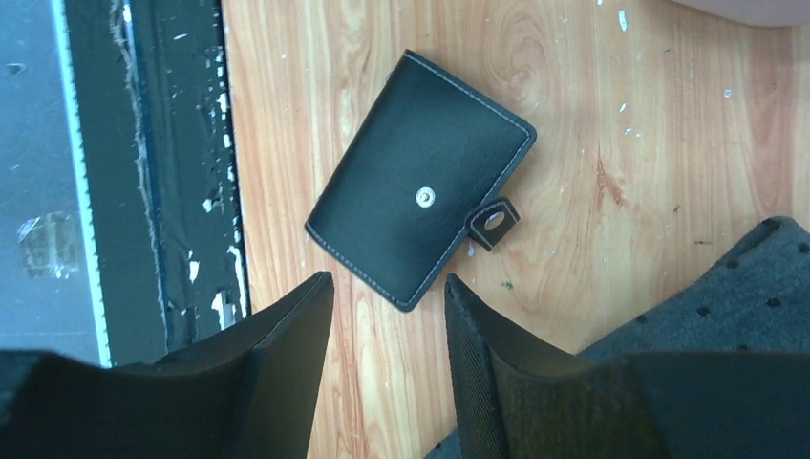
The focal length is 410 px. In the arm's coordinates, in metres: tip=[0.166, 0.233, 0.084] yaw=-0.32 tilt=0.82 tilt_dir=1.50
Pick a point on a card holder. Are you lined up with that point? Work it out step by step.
Card holder: pixel (439, 145)
Spot straight below the gripper: (416, 260)
Offset right in the picture: about 0.011 m
Offset up in the picture: about 0.054 m
Picture right, in the arm's axes = (cos(yaw), sin(yaw)) = (cos(-0.32), sin(-0.32)) = (0.949, -0.315)
Picture up, in the arm's axes = (-sin(yaw), cos(yaw)) = (0.315, 0.949)
Move = offset right * picture right + offset up * picture up = 0.011 * (0.949, -0.315) + 0.054 * (0.315, 0.949) = (0.027, 0.048) m
New position = tip + move = (0.166, 0.233) + (0.027, 0.048) = (0.193, 0.281) m
Distance to move = sqrt(0.027^2 + 0.048^2) = 0.055 m
Lined up (within 0.02 m)? 0.055 >= 0.02, so no
